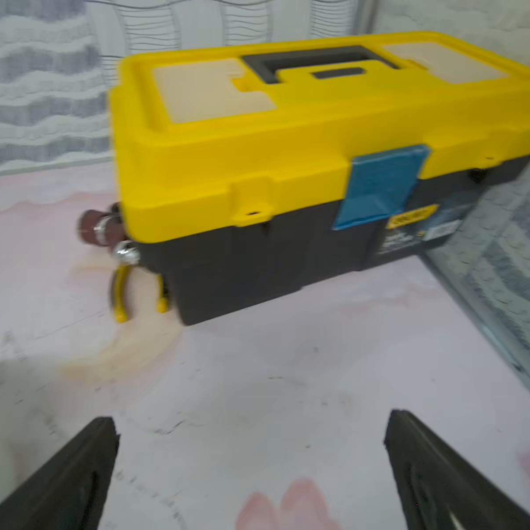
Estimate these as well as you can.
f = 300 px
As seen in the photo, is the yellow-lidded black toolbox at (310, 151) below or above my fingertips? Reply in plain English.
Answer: In the photo, the yellow-lidded black toolbox at (310, 151) is above the fingertips.
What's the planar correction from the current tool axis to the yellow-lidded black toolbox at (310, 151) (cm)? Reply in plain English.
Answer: You'd move 3.8 centimeters to the right and 6.0 centimeters up.
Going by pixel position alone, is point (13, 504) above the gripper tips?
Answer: No.
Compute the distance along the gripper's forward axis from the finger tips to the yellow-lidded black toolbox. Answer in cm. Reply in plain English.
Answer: Close to 13.6 centimeters.
